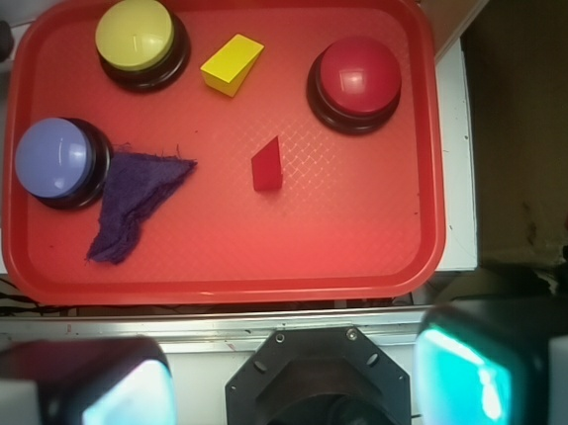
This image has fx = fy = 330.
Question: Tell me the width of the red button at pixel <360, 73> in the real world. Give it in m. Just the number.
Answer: 0.066

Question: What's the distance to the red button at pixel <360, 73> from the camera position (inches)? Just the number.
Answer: 10.0

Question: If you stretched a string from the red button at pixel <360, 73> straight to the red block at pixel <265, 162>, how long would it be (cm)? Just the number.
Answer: 10.4

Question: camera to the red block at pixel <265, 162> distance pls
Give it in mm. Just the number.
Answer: 272

